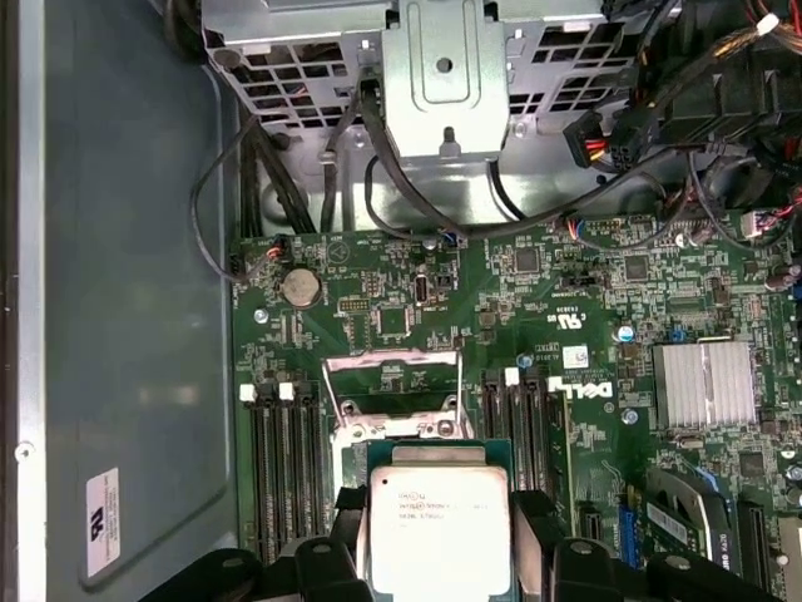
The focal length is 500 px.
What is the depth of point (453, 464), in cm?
14.6
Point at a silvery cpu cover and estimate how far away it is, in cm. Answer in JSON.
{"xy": [361, 360], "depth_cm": 21.7}
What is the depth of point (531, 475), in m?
0.259
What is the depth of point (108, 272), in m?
0.167
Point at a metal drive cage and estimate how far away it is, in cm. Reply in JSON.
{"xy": [439, 88], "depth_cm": 19.2}
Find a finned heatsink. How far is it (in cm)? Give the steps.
Position in the image: (703, 383)
Endpoints: (657, 389), (752, 381)
Apparent size = √((752 − 657)² + (389 − 381)²) = 95 px
Actual size ≈ 4.6 cm
Depth = focal length × actual size ÷ apparent size = 500 × 4.6 ÷ 95 = 24.2 cm
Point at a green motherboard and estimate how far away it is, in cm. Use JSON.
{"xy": [590, 314], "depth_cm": 26.5}
